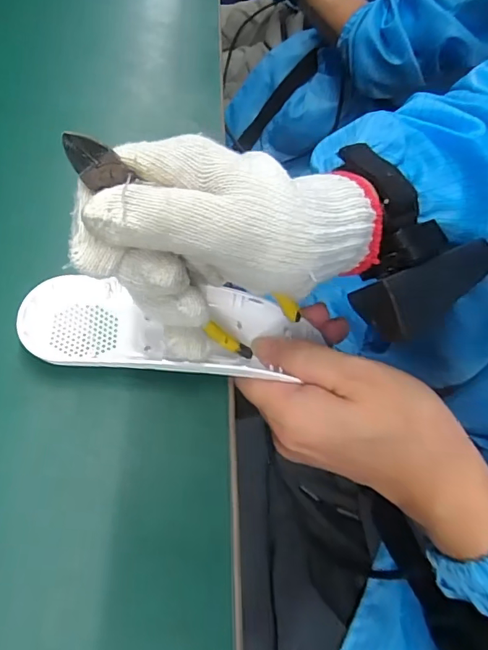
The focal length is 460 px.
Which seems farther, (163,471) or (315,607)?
(163,471)

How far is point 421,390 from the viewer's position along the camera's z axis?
0.885 feet

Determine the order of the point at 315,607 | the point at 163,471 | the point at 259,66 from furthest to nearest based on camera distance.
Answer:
the point at 259,66 > the point at 163,471 > the point at 315,607

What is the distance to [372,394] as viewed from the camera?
26.1cm

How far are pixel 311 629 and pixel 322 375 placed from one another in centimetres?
23.2

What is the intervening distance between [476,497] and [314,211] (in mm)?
147

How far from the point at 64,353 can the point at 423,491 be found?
187mm

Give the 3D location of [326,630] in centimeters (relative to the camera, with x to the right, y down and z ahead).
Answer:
(4.4, 19.7, 41.4)

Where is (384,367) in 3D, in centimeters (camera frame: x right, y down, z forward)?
(6.5, 1.3, 26.9)

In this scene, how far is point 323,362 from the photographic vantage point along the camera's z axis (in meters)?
0.268

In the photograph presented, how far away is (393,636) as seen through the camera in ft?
1.358

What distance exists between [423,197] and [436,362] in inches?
5.40

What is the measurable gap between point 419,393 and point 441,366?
10.5 centimetres

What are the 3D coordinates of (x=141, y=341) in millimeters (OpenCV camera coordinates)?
(-61, 4, 264)

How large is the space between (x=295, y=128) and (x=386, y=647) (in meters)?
0.621

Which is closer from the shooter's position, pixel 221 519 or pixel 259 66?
pixel 221 519

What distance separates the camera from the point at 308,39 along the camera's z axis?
704 millimetres

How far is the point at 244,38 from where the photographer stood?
2.524 ft

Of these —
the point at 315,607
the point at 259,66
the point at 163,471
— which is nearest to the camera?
the point at 315,607

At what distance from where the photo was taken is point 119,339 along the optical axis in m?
0.262

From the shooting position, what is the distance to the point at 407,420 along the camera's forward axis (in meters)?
0.261

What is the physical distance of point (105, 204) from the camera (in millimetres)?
180
